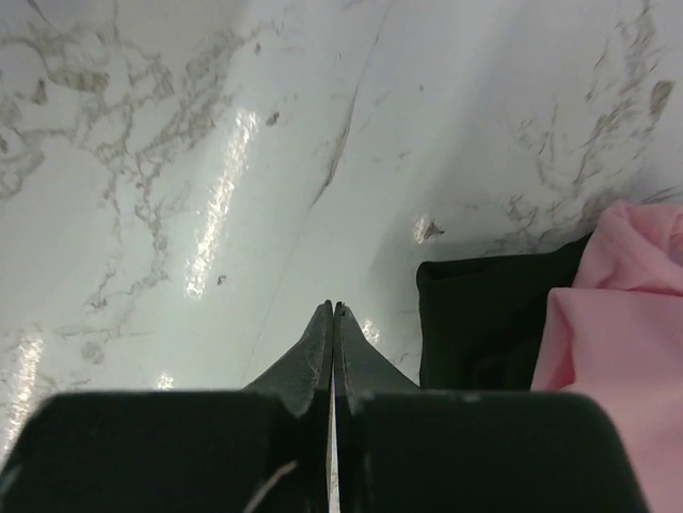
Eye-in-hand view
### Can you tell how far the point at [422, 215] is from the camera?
approximately 0.184 m

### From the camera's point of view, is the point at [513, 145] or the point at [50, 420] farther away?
the point at [513, 145]

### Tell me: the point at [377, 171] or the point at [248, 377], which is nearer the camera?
the point at [377, 171]

